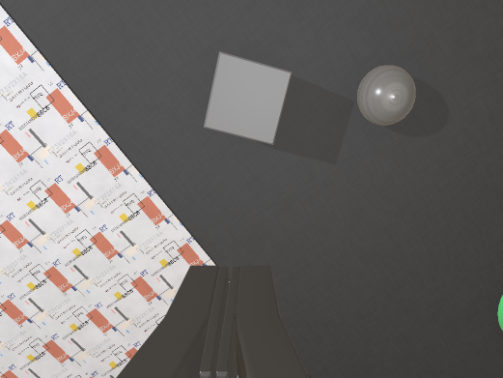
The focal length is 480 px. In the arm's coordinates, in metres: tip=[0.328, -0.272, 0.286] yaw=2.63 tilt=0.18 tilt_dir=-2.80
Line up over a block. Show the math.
Block: at (246, 98)
Spot straight below the gripper: (218, 133)
Error right in the picture ≈ 0.020 m
Error up in the picture ≈ 0.028 m
Picture right, in the arm's axes = (cos(yaw), sin(yaw)) = (cos(2.63), sin(2.63)) = (-0.872, 0.490)
Picture up, in the arm's axes = (-sin(yaw), cos(yaw)) = (-0.490, -0.872)
Move = error right * picture right + error up * picture up = 0.020 * (-0.872, 0.490) + 0.028 * (-0.490, -0.872) = (-0.031, -0.015) m
New position = tip + move = (0.328, -0.272) + (-0.031, -0.015) = (0.297, -0.287) m
Distance to move = sqrt((-0.031)^2 + (-0.015)^2) = 0.034 m
Lined up already (within 0.02 m)? 0.034 >= 0.02, so no
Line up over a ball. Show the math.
Ball: at (386, 95)
Spot straight below the gripper: (218, 133)
Error right in the picture ≈ 0.119 m
Error up in the picture ≈ 0.029 m
Picture right, in the arm's axes = (cos(yaw), sin(yaw)) = (cos(2.63), sin(2.63)) = (-0.872, 0.490)
Picture up, in the arm's axes = (-sin(yaw), cos(yaw)) = (-0.490, -0.872)
Move = error right * picture right + error up * picture up = 0.119 * (-0.872, 0.490) + 0.029 * (-0.490, -0.872) = (-0.118, 0.033) m
New position = tip + move = (0.328, -0.272) + (-0.118, 0.033) = (0.210, -0.239) m
Distance to move = sqrt((-0.118)^2 + 0.033^2) = 0.123 m
Lined up already (within 0.02 m)? 0.123 >= 0.02, so no
